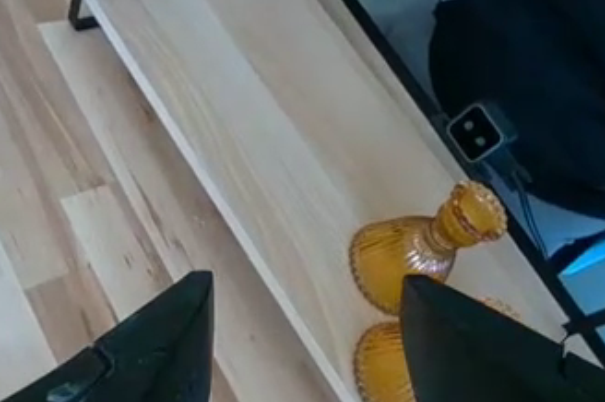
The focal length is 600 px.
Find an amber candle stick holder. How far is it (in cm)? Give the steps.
Position in the image: (406, 246)
Opposite edges: (358, 287), (489, 192)
Apparent size = sqrt((489 - 358)^2 + (287 - 192)^2) = 162 px
Actual size ≈ 10.5 cm
Distance from the camera = focal length * actual size / apparent size = 600 * 10.5 / 162 = 38.9 cm
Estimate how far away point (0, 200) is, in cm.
37.9
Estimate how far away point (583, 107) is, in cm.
56.5
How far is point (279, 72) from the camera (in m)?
0.469
